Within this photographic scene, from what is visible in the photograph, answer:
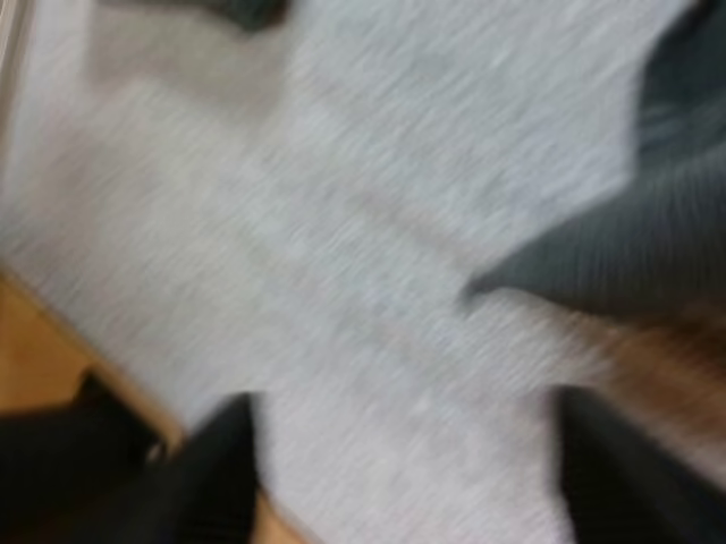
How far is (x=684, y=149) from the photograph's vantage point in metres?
0.211

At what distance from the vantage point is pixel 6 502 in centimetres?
30.1

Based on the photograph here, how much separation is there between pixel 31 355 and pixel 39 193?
0.321 feet

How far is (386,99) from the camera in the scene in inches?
10.57

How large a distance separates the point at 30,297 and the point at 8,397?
7.1 centimetres

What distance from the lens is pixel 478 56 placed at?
246 mm

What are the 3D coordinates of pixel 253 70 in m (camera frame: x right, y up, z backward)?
(-0.052, 0.094, -0.308)

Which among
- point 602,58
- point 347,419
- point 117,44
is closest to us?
point 602,58

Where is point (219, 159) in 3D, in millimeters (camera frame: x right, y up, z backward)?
(-71, 57, -322)

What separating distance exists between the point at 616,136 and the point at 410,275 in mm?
89

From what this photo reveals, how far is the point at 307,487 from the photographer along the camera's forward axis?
11.80 inches

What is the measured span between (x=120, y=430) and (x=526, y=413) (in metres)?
0.228

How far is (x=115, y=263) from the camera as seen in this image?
14.56 inches

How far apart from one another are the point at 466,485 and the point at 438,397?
1.32 inches

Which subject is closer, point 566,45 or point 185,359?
point 566,45

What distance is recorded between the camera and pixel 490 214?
0.808 ft

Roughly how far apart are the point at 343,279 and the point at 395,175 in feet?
0.159

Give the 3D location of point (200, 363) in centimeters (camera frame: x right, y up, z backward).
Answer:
(-8.3, -3.9, -33.5)

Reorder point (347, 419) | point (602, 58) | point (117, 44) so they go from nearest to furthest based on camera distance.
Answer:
point (602, 58) < point (347, 419) < point (117, 44)

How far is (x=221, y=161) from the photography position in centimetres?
32.1

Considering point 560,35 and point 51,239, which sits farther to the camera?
point 51,239

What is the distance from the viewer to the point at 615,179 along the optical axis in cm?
22.2
